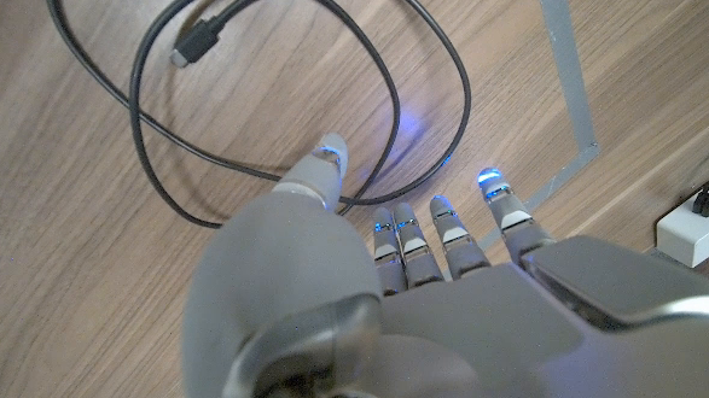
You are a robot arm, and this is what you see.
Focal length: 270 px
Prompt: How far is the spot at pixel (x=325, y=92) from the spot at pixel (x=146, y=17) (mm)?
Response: around 102 millimetres

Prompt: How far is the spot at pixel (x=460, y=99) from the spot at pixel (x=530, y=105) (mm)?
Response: around 71 millimetres

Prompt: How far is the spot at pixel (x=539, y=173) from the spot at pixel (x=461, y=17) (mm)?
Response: around 167 millimetres

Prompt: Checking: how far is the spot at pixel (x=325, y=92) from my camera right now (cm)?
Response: around 19.0 centimetres

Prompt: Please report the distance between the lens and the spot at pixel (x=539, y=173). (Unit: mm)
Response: around 272 millimetres

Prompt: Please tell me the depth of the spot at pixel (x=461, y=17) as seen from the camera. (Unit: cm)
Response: around 18.9 centimetres

